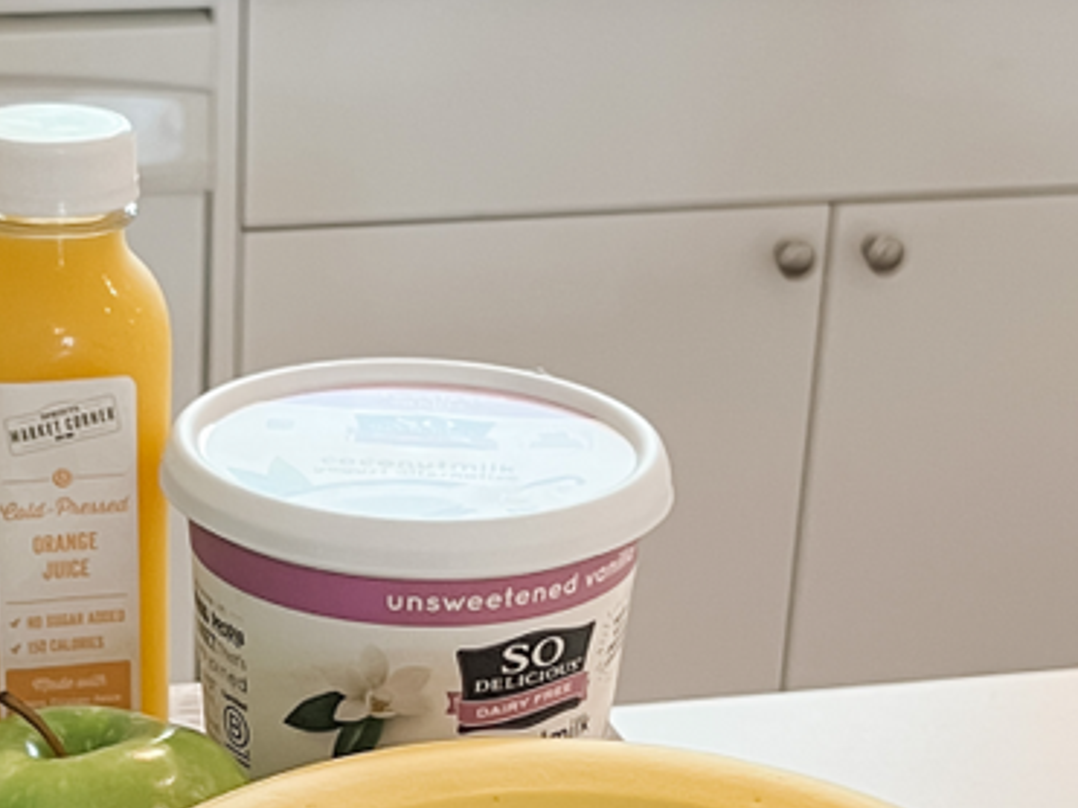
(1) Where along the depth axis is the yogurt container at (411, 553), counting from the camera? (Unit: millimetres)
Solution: 788
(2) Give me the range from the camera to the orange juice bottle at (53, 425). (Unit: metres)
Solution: 0.843
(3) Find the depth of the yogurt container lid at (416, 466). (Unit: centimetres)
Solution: 81.9
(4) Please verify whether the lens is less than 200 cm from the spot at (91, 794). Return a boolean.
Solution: True
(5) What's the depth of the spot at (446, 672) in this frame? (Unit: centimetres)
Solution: 80.5
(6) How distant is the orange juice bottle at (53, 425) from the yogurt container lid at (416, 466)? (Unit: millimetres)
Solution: 80
